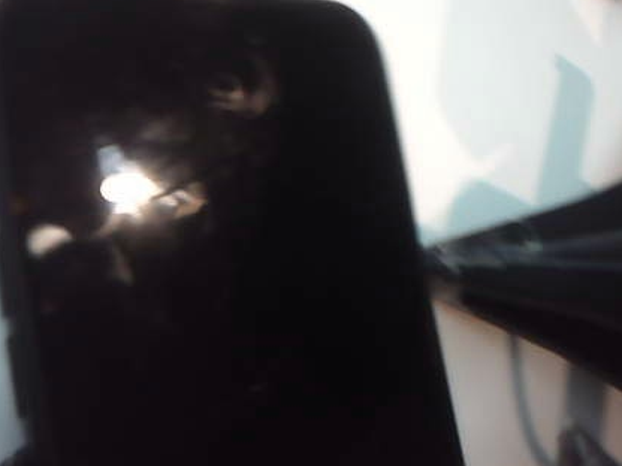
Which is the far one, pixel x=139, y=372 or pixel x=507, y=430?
pixel x=507, y=430
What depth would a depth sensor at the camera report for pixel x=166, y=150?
10.8 centimetres
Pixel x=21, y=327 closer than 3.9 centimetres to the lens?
no
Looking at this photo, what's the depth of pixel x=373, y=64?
13.6 centimetres
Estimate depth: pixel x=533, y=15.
18.8 centimetres
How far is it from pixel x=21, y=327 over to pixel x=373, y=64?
8.0 centimetres
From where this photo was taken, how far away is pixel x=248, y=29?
11.9 centimetres
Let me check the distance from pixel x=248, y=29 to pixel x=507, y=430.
11.3 centimetres
